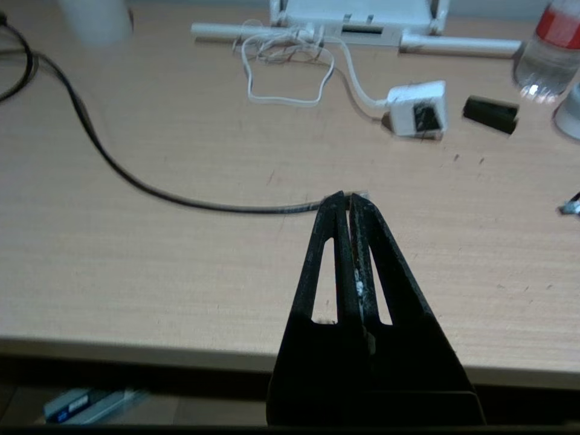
<question>The surface at x=310, y=16: how much farther than the surface at x=164, y=273 in centimetres? A rough figure will do.</question>
<answer>~22cm.</answer>
<question>From the camera, how far is the surface at x=208, y=72 in centimetres? A rough figure will do.</question>
<answer>~50cm.</answer>
<question>Need to know if the surface at x=512, y=230 is further from the camera than the surface at x=332, y=107.</question>
<answer>No.</answer>
<question>Which is at less depth: the surface at x=452, y=64 or the surface at x=304, y=202?</question>
<answer>The surface at x=304, y=202.</answer>
<question>What's the 3D distance the surface at x=164, y=273 to the surface at x=208, y=72 in centimetres? A rough figure will do.</question>
<answer>~29cm.</answer>
